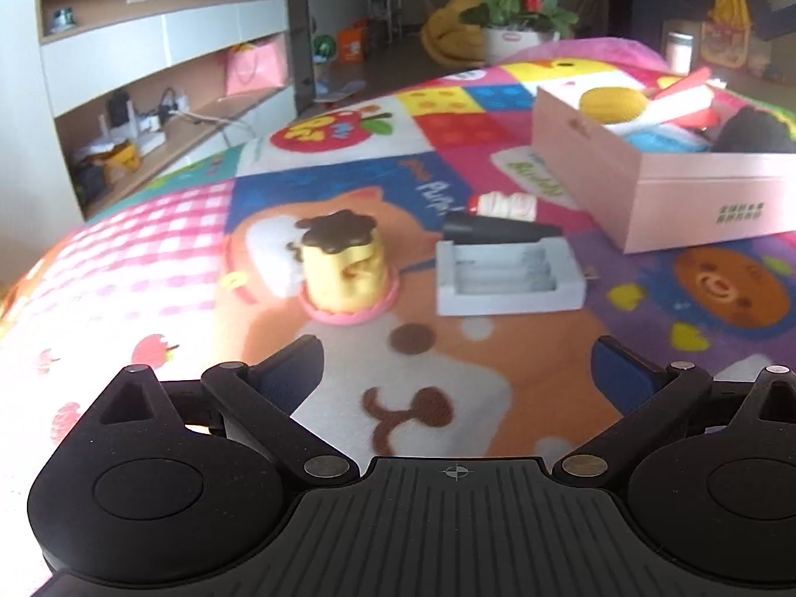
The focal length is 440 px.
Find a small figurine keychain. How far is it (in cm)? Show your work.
Position in the image: (351, 284)
Edge pixels: (329, 214), (358, 323)
Size in pixels = √((358 - 329)² + (323 - 214)²) = 113 px
Actual size ≈ 5.9 cm
Distance from the camera = focal length · actual size / size in pixels = 440 · 5.9 / 113 = 23.0 cm
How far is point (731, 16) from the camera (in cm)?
181.8
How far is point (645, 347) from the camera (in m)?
0.197
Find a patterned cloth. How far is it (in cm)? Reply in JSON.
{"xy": [185, 279], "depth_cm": 24.4}
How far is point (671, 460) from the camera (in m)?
0.057
